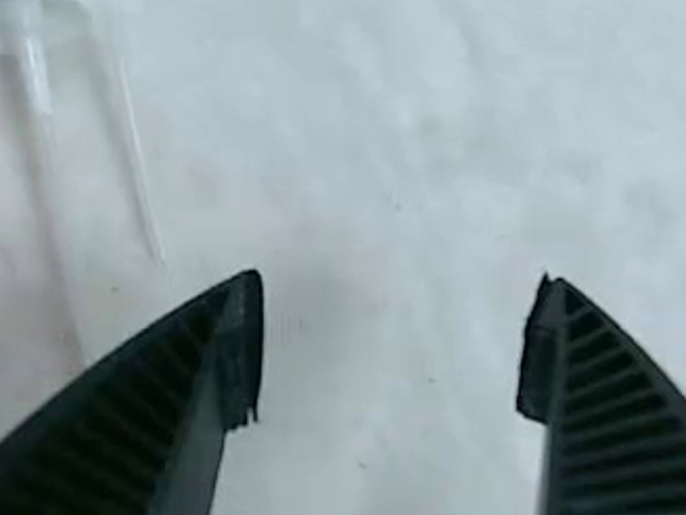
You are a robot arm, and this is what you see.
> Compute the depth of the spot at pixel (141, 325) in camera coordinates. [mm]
178
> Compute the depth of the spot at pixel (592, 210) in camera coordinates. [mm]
179
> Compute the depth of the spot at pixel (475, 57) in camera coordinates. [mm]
181
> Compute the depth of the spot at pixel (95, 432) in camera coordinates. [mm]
104
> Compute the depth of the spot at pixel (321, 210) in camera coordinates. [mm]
180
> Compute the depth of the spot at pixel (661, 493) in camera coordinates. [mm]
92
